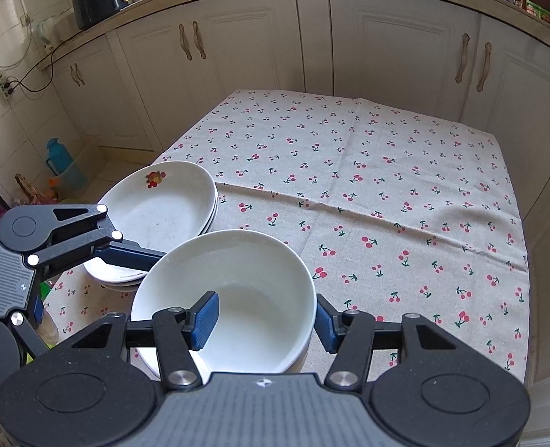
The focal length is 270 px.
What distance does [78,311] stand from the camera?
0.257 m

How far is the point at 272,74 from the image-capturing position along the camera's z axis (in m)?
0.749

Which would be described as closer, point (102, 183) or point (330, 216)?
point (330, 216)

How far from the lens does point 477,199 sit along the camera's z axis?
287mm

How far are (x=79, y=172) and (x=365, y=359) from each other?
68.94 inches

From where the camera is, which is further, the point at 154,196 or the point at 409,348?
the point at 154,196

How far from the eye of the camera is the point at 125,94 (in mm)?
1025

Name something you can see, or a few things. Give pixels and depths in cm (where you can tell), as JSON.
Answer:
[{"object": "power strip", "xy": [2, 84]}, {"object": "cherry-print cloth", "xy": [383, 188], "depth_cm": 32.3}]

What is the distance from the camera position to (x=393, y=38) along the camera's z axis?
0.523 m

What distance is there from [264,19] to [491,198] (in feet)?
2.290

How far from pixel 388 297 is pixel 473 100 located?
64.7cm

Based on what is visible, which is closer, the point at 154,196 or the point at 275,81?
the point at 154,196

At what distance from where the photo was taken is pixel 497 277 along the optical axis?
0.719 feet

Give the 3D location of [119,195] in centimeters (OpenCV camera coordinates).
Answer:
(-21.4, -4.1, 33.3)

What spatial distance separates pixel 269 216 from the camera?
31.5 cm

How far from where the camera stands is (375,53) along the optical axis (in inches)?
22.75

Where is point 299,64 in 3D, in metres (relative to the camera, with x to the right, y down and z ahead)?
(0.074, -0.458, 0.694)

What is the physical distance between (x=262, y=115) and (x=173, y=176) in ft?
0.704
